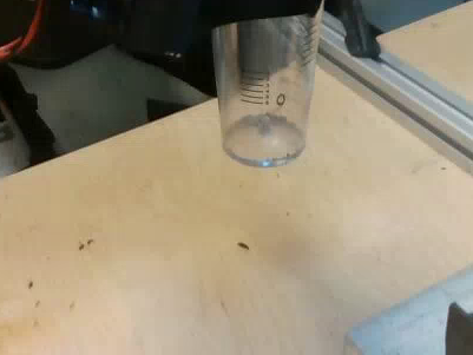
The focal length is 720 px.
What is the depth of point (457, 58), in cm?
61.4
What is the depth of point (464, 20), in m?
0.658
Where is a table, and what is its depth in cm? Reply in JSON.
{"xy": [155, 275], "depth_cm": 46.1}
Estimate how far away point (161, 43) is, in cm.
20.8
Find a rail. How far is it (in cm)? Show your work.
Position in the image: (449, 122)
Edge pixels: (428, 144), (459, 97)
Span in the image = √((459 − 428)² + (144 − 97)²) = 56 px
True span ≈ 4.0 cm
Distance from the camera = focal length × true span / span in the image = 720 × 4.0 / 56 = 51.4 cm
